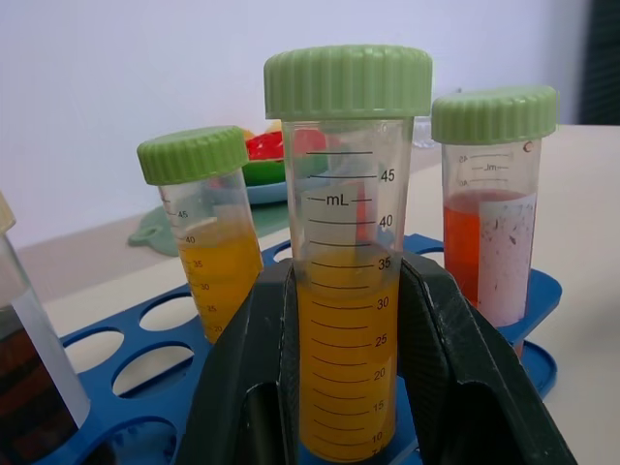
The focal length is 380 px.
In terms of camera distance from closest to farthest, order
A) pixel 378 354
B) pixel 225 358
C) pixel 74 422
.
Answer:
1. pixel 225 358
2. pixel 378 354
3. pixel 74 422

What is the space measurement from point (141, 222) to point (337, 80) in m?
0.456

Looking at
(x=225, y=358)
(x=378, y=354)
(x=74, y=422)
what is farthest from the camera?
(x=74, y=422)

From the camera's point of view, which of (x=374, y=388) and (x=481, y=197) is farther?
(x=481, y=197)

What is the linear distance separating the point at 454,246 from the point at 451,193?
19 mm

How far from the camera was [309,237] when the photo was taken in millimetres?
79

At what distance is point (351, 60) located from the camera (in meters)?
0.063

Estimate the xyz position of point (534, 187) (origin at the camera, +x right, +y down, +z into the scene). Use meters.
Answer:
(0.072, -0.015, 0.121)

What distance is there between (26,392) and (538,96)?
6.58 inches

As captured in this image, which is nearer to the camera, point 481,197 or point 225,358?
point 225,358

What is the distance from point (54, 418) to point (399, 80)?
12.9 cm

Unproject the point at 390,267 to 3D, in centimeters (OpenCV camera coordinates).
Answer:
(1.7, 0.7, 8.0)

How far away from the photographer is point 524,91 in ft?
0.371

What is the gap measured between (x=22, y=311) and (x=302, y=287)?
3.10 inches

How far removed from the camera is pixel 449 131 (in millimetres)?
118

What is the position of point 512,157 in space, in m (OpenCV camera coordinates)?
(0.061, -0.023, 0.114)

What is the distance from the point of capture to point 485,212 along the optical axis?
12.2cm

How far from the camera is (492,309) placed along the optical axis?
0.132 meters

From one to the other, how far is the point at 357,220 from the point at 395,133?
0.71 inches

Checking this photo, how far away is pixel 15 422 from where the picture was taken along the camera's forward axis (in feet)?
0.345

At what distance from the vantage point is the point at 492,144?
111mm

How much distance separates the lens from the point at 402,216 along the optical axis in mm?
80

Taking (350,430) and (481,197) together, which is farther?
(481,197)
